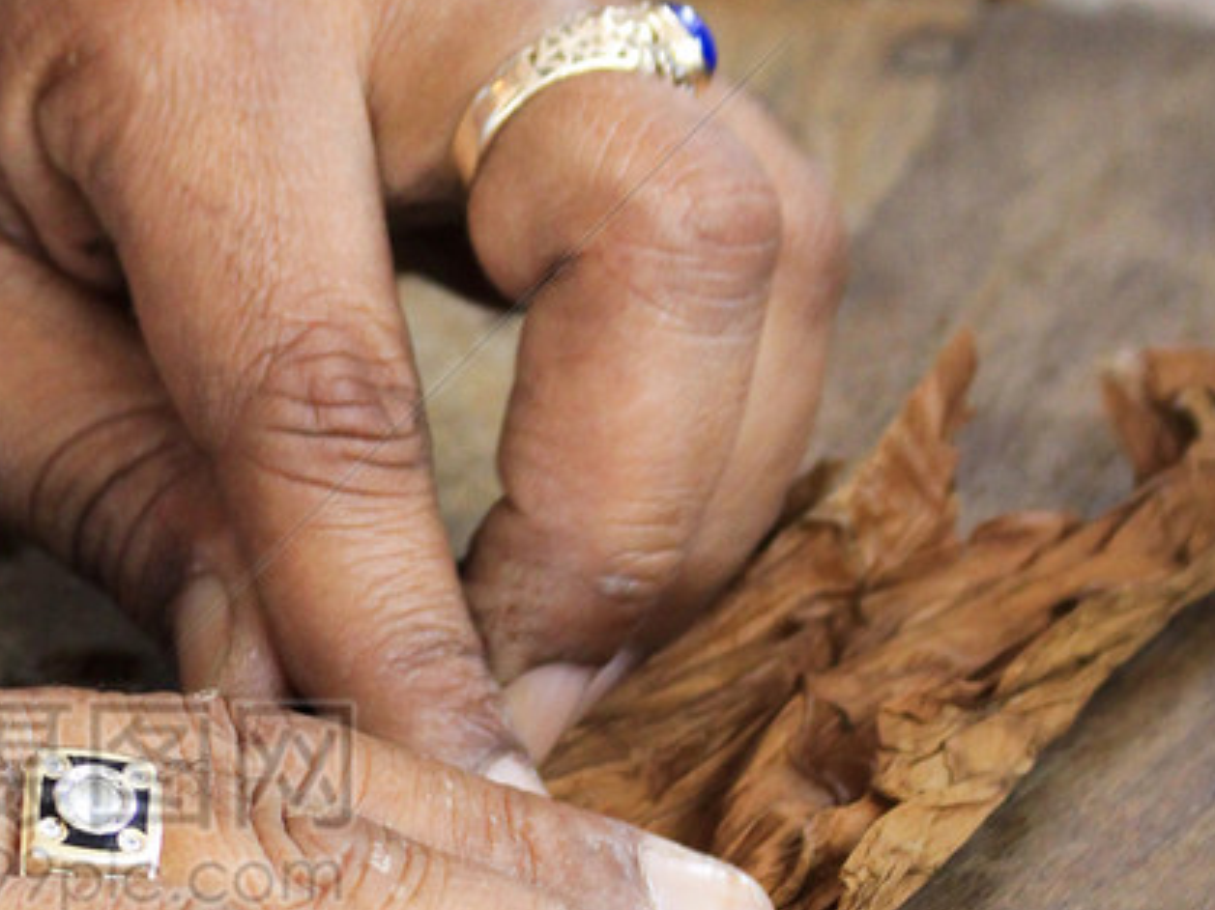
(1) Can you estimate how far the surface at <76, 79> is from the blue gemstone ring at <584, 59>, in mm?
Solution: Best guess: 46 mm.
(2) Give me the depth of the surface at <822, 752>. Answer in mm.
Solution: Approximately 391 mm.
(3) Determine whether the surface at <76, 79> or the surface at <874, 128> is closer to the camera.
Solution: The nearer one is the surface at <76, 79>.
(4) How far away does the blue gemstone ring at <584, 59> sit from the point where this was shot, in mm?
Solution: It's roughly 388 mm from the lens.
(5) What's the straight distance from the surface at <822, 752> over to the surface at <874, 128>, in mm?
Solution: About 128 mm, straight-line.
